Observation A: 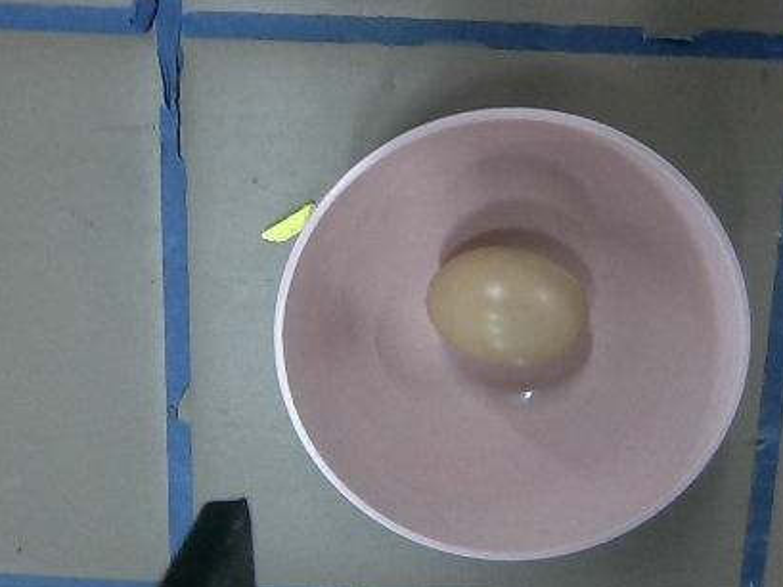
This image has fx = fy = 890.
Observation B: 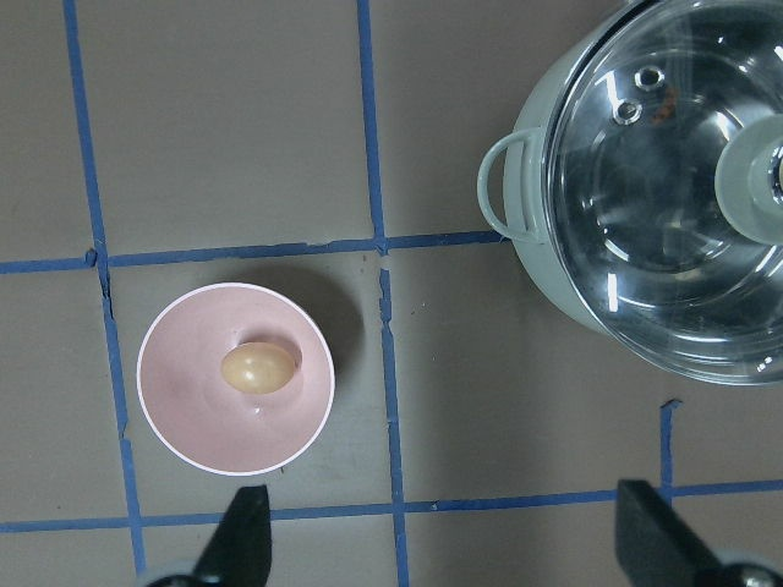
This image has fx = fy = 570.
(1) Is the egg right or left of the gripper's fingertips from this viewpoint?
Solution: Left.
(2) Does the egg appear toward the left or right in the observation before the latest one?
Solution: Right.
